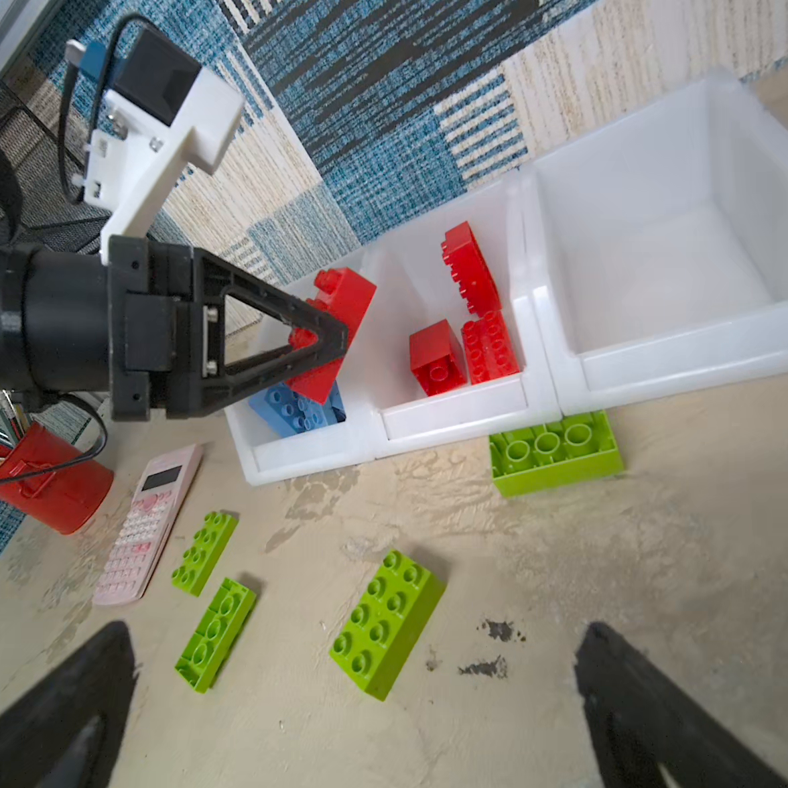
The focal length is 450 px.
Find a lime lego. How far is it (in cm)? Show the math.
Position in the image: (386, 624)
Edges: (356, 606), (416, 642)
Apparent size = √((416 - 356)² + (642 - 606)²) = 70 px
True size ≈ 3.6 cm
Distance from the camera = focal length × true size / apparent size = 450 × 3.6 / 70 = 23.1 cm
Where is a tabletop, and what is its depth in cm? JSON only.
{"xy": [696, 591], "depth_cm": 19.0}
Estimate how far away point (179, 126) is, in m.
0.186
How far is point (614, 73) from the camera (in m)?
0.409
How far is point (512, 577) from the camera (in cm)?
23.5
